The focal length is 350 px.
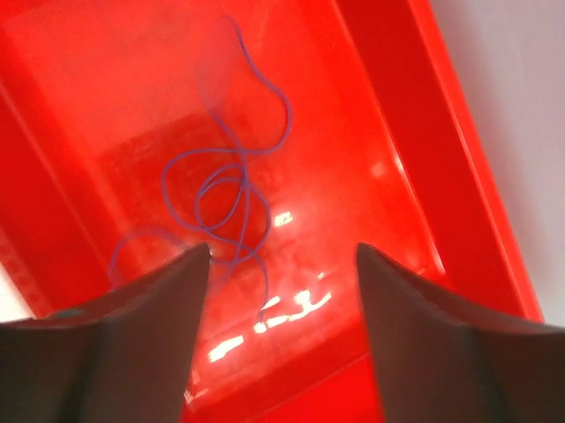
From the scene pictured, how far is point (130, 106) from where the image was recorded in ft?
0.831

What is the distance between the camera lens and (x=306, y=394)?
0.966 feet

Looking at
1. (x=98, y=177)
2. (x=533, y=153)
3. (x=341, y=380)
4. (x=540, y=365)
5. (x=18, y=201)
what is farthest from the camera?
(x=341, y=380)

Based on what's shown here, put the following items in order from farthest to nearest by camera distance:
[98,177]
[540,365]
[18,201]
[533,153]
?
1. [98,177]
2. [533,153]
3. [18,201]
4. [540,365]

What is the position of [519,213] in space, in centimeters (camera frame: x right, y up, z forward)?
(17.7, 0.2, 25.6)

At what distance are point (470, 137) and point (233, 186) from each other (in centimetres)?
17.1

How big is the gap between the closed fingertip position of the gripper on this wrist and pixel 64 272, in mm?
138

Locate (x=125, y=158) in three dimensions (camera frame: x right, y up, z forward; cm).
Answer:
(-11.8, 4.3, 25.5)

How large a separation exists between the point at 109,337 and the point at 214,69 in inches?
9.40

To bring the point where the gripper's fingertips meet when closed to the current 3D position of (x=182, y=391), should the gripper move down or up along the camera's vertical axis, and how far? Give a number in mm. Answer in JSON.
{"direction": "down", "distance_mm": 39}

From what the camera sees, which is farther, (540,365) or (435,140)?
(435,140)

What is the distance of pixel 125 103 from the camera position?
0.252m

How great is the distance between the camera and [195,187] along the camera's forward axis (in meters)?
0.266

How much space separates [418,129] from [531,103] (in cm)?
7.1

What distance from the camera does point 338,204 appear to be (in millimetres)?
286

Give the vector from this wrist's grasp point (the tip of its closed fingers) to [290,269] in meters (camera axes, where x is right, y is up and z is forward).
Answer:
(0.007, -0.026, 0.135)

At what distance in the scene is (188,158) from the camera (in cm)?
26.3

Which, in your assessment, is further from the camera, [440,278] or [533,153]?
[440,278]

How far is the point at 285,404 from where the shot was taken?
29.3cm

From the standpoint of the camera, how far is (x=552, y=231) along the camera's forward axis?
0.244 m

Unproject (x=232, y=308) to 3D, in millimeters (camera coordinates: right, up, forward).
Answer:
(-41, -75, 279)

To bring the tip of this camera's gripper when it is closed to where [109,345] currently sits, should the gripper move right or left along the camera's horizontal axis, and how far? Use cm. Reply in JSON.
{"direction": "left", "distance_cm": 3.2}

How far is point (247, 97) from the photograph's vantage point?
0.267 meters

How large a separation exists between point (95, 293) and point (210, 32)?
0.205 m

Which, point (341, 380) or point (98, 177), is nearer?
point (98, 177)

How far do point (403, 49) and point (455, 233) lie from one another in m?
0.145

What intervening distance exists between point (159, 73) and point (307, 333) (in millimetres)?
238
